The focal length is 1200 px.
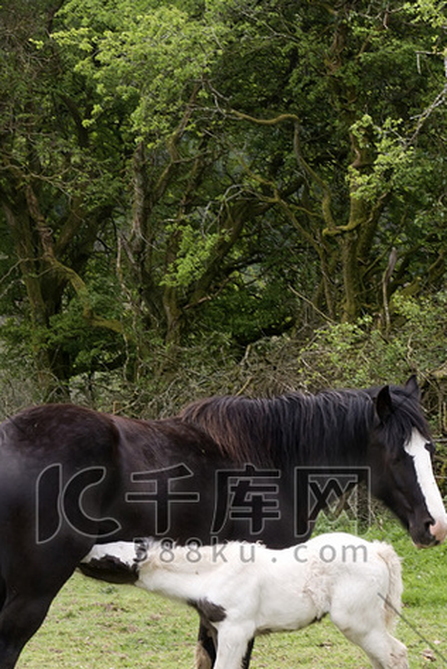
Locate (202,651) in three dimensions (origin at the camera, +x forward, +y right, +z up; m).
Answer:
(6.46, -0.11, -1.75)

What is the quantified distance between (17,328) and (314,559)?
15.6 meters

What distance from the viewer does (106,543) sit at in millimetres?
6249

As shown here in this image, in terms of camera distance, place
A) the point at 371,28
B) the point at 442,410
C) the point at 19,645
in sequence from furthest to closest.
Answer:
1. the point at 371,28
2. the point at 442,410
3. the point at 19,645

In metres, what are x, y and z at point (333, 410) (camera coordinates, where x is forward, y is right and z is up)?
(6.79, 0.62, -0.43)

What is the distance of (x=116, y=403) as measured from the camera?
1799cm

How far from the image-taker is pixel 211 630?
6366 mm

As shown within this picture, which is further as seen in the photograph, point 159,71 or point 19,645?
point 159,71

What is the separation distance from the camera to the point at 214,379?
16759 mm

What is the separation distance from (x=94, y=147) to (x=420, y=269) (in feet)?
19.4

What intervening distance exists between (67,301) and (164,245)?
260 cm

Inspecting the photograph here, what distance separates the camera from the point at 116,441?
646 centimetres

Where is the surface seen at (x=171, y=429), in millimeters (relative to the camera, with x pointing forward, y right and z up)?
(6736, -291, -535)

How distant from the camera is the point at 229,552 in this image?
6.19 meters

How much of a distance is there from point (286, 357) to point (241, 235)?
14.4 feet

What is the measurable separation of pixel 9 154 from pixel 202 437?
1386 centimetres

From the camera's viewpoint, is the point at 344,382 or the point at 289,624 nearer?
the point at 289,624

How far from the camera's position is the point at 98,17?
18.9 meters

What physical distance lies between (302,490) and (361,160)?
11.1 meters

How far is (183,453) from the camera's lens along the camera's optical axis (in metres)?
6.65

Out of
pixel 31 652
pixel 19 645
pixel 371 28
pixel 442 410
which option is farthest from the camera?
pixel 371 28

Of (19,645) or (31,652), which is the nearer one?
(19,645)

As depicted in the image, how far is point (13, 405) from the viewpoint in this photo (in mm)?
22483
